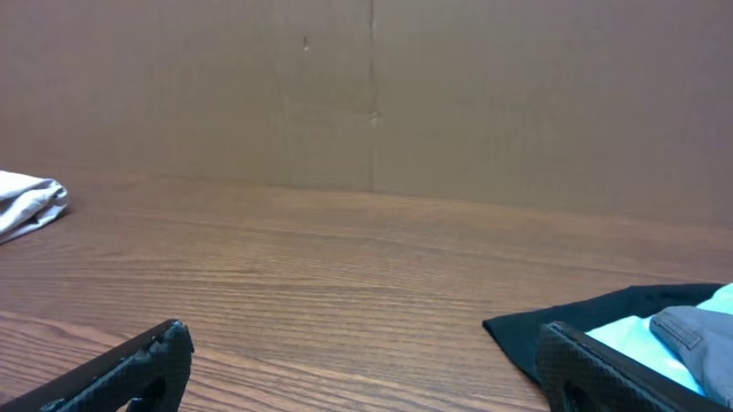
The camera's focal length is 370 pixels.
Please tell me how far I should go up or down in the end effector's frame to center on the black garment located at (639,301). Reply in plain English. Shift 176 mm down.
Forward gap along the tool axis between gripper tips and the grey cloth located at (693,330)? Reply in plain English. 163 mm ahead.
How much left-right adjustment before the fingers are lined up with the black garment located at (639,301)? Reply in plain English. 282 mm to the right.
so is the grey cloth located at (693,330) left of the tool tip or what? no
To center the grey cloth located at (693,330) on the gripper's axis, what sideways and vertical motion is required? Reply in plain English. Move the gripper 271 mm to the right and 149 mm down.
